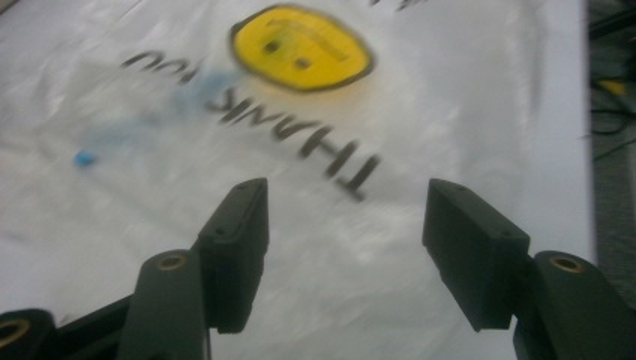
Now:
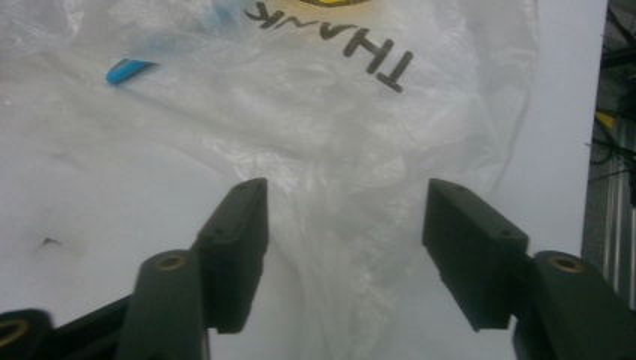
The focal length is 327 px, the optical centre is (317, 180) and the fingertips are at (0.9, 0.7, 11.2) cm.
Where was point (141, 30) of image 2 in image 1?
[103, 121]
